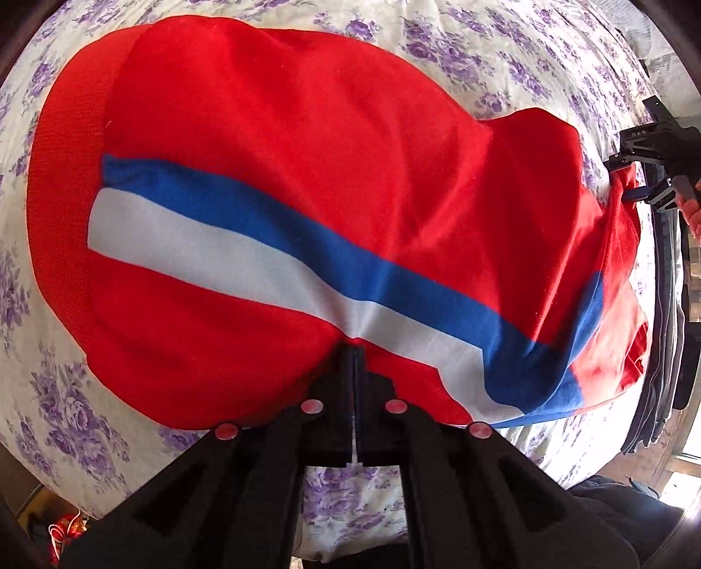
Okay, how far behind pixel column 279, row 237 does pixel column 521, row 99 sit? -> about 4.2 centimeters
Between pixel column 279, row 237 and pixel column 432, row 232, what's the distance? -> about 7.1 centimeters
I'd like the distance from the camera to pixel column 362, row 310. -> about 11.5 centimeters
How far does pixel column 394, row 269 lie from the point of view of this shot? -> about 11.8 centimeters
